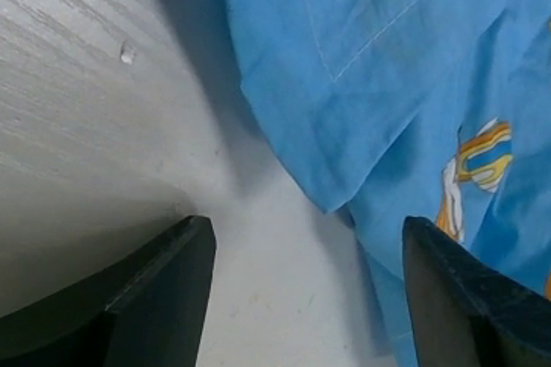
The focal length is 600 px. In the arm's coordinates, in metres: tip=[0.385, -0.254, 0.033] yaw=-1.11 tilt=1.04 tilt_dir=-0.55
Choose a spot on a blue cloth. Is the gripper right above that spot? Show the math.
Blue cloth: pixel (434, 31)
Spot straight below the gripper: (235, 203)
Gap right in the picture ≈ 0.068 m
Gap up in the picture ≈ 0.038 m
Picture right, in the arm's axes = (cos(yaw), sin(yaw)) = (cos(-1.11), sin(-1.11)) = (0.445, -0.896)
Picture up, in the arm's axes = (-sin(yaw), cos(yaw)) = (0.896, 0.445)
Move = gap right · picture right + gap up · picture up = 0.068 · (0.445, -0.896) + 0.038 · (0.896, 0.445) = (0.064, -0.044) m
New position = tip + move = (0.385, -0.254) + (0.064, -0.044) = (0.449, -0.298) m
Length of the move = √(0.064² + (-0.044)²) = 0.078 m
Lined up (within 0.02 m)? 0.078 ≥ 0.02, so no
